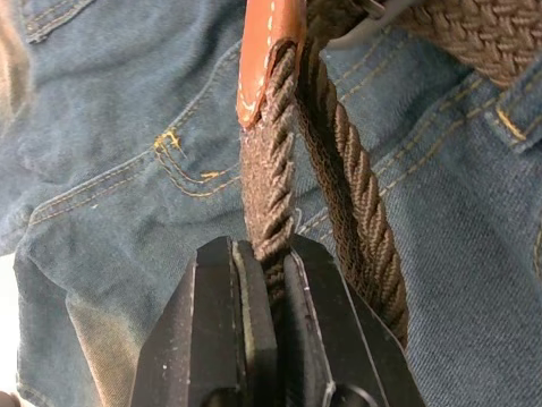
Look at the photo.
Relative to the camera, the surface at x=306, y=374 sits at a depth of 64 mm.
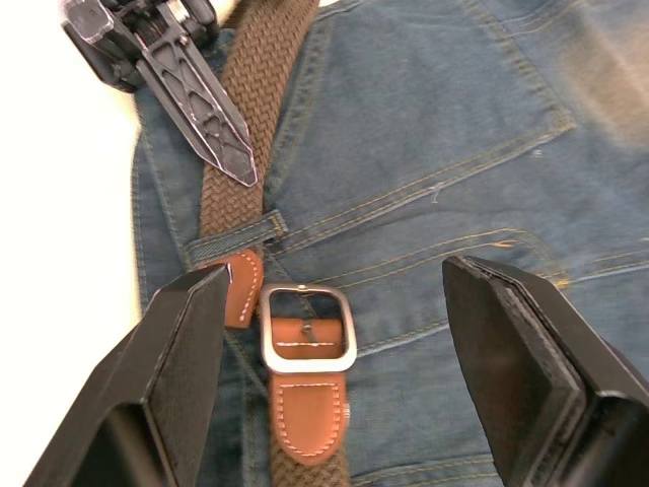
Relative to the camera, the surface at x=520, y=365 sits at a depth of 66 mm.
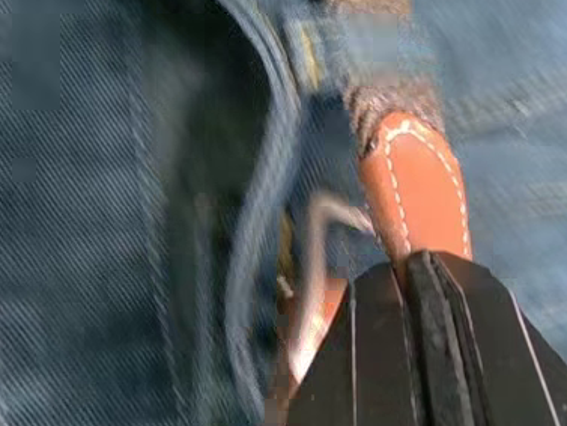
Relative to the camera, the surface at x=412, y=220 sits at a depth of 93 mm.
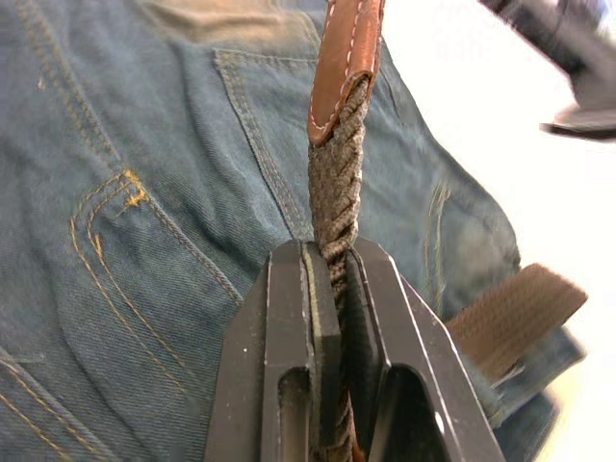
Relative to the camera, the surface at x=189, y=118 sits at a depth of 210 mm.
